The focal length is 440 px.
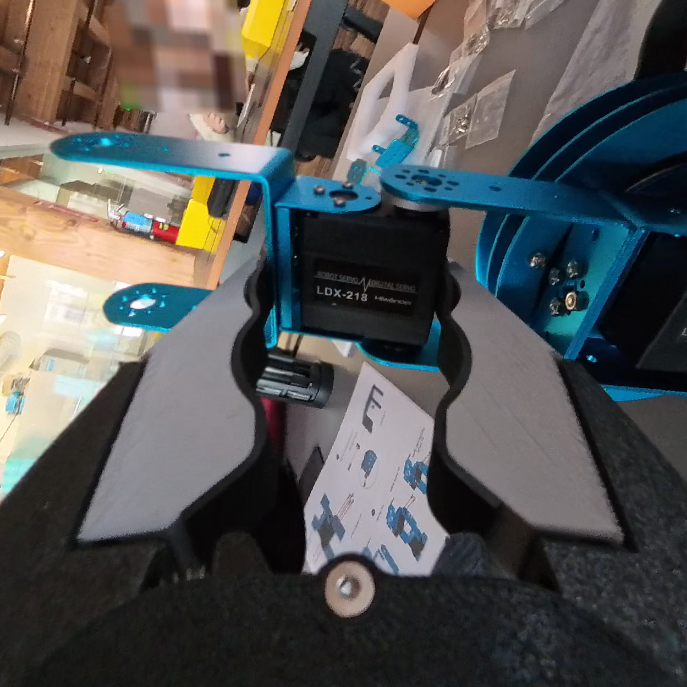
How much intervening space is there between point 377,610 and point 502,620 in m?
0.014

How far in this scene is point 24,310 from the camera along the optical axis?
4.085 m

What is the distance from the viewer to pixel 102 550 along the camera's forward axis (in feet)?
0.207

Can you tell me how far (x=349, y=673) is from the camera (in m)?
0.048

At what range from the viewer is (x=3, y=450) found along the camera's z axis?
437.7 centimetres

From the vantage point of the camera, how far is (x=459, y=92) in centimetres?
40.2

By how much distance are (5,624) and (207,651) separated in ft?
0.085

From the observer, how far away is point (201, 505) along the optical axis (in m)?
0.067

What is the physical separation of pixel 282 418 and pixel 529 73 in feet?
1.637

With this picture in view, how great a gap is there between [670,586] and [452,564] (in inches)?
1.06

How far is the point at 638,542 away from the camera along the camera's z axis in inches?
2.44

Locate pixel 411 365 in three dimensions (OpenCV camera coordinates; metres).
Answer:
(0.021, 0.006, 0.137)

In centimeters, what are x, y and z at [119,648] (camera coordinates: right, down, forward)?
(-2.3, 3.2, 5.1)

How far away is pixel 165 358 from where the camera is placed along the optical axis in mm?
93

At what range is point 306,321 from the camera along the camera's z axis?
137 millimetres

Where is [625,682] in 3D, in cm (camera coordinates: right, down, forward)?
(2.8, 3.4, 4.7)
